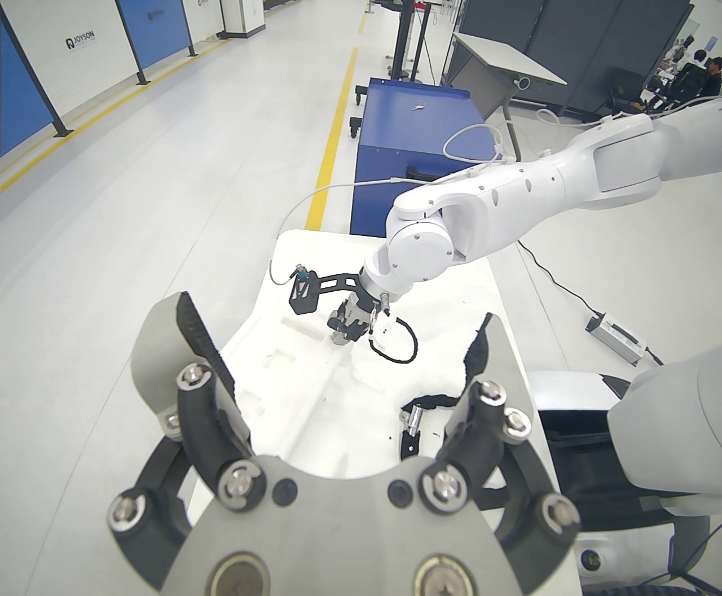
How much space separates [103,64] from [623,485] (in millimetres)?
4901

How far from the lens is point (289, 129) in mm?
2489

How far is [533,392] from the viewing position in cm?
79.6

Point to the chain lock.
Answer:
(419, 410)

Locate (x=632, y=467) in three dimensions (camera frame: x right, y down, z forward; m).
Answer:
(0.490, 0.280, 0.411)

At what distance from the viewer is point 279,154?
2.22 metres

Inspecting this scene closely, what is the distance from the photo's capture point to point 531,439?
475mm

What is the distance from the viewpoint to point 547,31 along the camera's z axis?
2774mm

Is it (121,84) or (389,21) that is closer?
(121,84)

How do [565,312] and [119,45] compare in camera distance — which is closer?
[565,312]

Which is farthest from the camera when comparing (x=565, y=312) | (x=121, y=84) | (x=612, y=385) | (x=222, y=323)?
(x=121, y=84)

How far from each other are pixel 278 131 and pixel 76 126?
2.01 metres

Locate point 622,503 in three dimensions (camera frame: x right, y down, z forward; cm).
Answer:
(72.7, 52.6, 62.4)

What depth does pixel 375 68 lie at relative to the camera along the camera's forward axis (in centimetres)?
378.9

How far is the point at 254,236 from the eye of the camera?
1.63 m

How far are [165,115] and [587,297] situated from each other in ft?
12.68

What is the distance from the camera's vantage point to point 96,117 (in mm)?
2504

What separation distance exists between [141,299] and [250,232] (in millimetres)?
687
